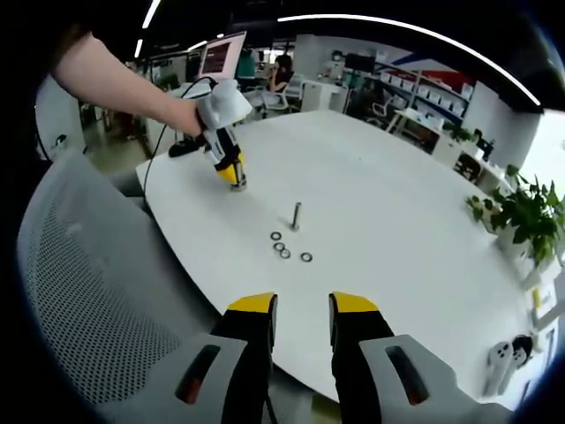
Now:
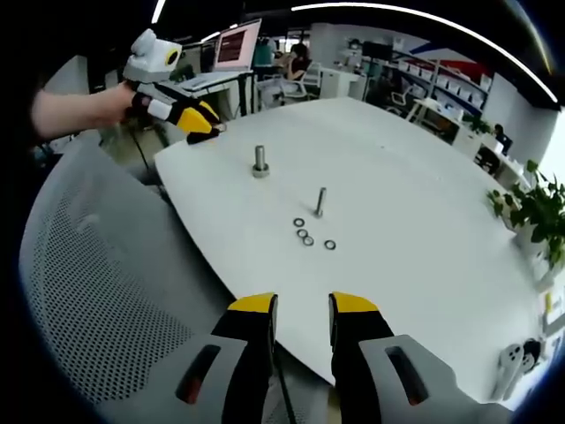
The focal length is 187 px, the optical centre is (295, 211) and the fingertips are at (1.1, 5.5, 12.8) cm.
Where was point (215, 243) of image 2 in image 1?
[195, 256]
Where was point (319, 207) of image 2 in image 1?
[295, 221]
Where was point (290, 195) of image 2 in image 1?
[268, 209]
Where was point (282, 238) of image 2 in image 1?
[259, 251]
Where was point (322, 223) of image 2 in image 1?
[299, 236]
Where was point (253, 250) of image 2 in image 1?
[232, 263]
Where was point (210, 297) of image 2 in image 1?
[191, 308]
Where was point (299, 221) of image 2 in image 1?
[276, 234]
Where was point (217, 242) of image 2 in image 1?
[197, 255]
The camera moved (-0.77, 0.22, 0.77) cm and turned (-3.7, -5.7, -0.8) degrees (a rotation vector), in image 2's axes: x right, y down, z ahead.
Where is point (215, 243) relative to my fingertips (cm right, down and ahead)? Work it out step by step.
In image 1: (195, 256)
Lens distortion: too large to triangulate
Estimated depth: about 27.1 cm
Right of the camera: about -12.5 cm
Down from the camera: about 5.0 cm
From the fingertips = (right, down, depth) - fingertips = (-12.5, 5.0, 27.1) - (1.1, 5.5, 12.8) = (-13.6, -0.5, 14.3) cm
Is that point where the fingertips would close? no
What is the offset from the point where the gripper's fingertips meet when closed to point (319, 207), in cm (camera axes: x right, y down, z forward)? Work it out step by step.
In image 1: (295, 221)
Lens distortion: small
With the camera's turn undone = (295, 221) rotated by (3.7, 5.7, 0.8) degrees = (314, 209)
Shift in x = 314 - 319 = -5 px, too small to triangulate
Estimated depth: about 30.8 cm
Right of the camera = (x - centre x) * depth / focal length = (319 - 295) * 30.8 / 187 = 4.0 cm
Down from the camera = (y - centre y) * depth / focal length = (207 - 211) * 30.8 / 187 = -0.7 cm
From the fingertips = (right, down, depth) - fingertips = (4.0, -0.7, 30.8) - (1.1, 5.5, 12.8) = (2.9, -6.2, 18.0) cm
Is that point where the fingertips would close? no
